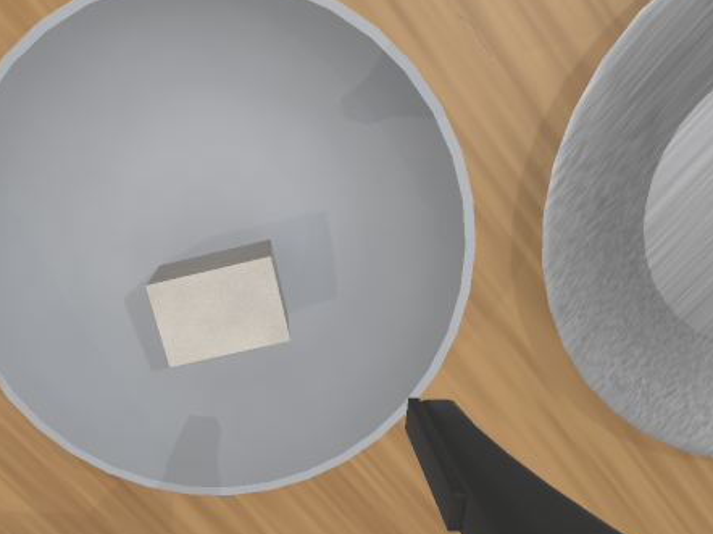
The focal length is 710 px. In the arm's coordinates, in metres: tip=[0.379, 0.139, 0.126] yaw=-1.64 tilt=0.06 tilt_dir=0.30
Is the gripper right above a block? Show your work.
Block: at (220, 304)
Spot straight below the gripper: (225, 272)
Error right in the image ≈ -0.001 m
Error up in the image ≈ -0.011 m
Image right, in the arm's axes = (cos(yaw), sin(yaw)) = (cos(-1.64), sin(-1.64)) = (-0.069, -0.998)
Image up, in the arm's axes = (-sin(yaw), cos(yaw)) = (0.998, -0.069)
Move = error right × image right + error up × image up = -0.001 × (-0.069, -0.998) + (-0.011) × (0.998, -0.069) = (-0.011, 0.002) m
New position = tip + move = (0.379, 0.139) + (-0.011, 0.002) = (0.368, 0.141) m
Distance to move = √((-0.011)² + 0.002²) = 0.011 m
Lined up (within 0.02 m)? 0.011 < 0.02, so yes
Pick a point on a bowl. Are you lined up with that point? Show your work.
Bowl: at (194, 168)
Spot straight below the gripper: (225, 272)
Error right in the image ≈ -0.013 m
Error up in the image ≈ 0.030 m
Image right, in the arm's axes = (cos(yaw), sin(yaw)) = (cos(-1.64), sin(-1.64)) = (-0.069, -0.998)
Image up, in the arm's axes = (-sin(yaw), cos(yaw)) = (0.998, -0.069)
Move = error right × image right + error up × image up = -0.013 × (-0.069, -0.998) + 0.030 × (0.998, -0.069) = (0.031, 0.011) m
New position = tip + move = (0.379, 0.139) + (0.031, 0.011) = (0.410, 0.150) m
Distance to move = √(0.031² + 0.011²) = 0.033 m
Lined up (within 0.02 m)? 0.033 ≥ 0.02, so no
